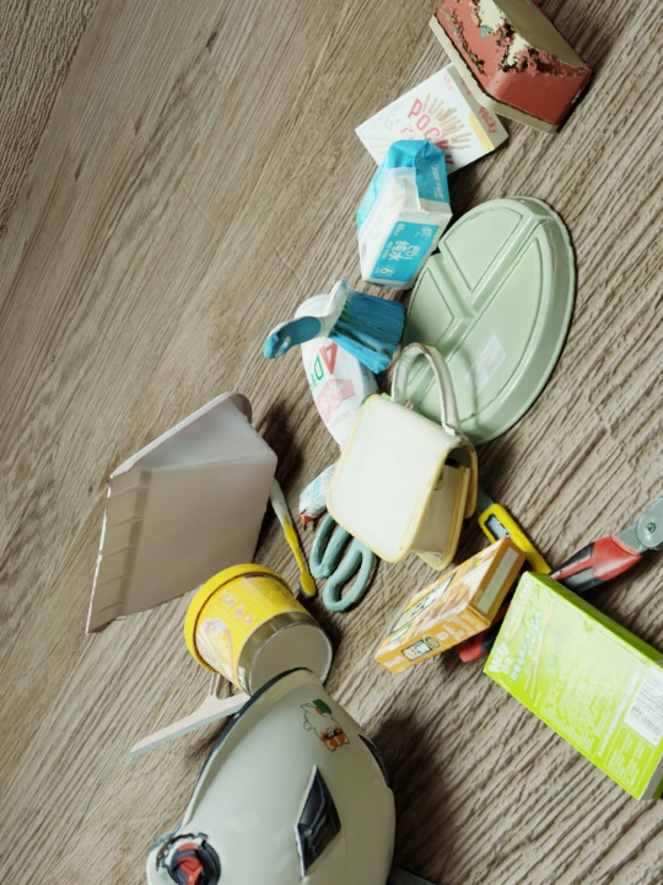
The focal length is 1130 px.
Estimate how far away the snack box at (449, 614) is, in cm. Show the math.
Edge pixels: (374, 656), (525, 558)
Real span ≈ 14.3 cm
Apparent span = √((525 - 374)² + (656 - 558)²) = 180 px
Depth = focal length × real span / apparent span = 1130 × 14.3 / 180 = 89.8 cm
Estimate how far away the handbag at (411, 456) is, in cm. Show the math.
Edge pixels: (405, 347), (404, 558)
Real span ≈ 18.4 cm
Apparent span = √((405 - 404)² + (558 - 347)²) = 211 px
Depth = focal length × real span / apparent span = 1130 × 18.4 / 211 = 98.5 cm
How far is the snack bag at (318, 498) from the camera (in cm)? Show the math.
Edge pixels: (334, 463), (302, 525)
Real span ≈ 7.1 cm
Apparent span = √((334 - 302)² + (525 - 463)²) = 70 px
Depth = focal length × real span / apparent span = 1130 × 7.1 / 70 = 114.6 cm
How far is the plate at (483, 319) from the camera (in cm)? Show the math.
Edge pixels: (545, 203), (430, 419)
Real span ≈ 21.7 cm
Apparent span = √((545 - 430)² + (419 - 203)²) = 245 px
Depth = focal length × real span / apparent span = 1130 × 21.7 / 245 = 100.1 cm
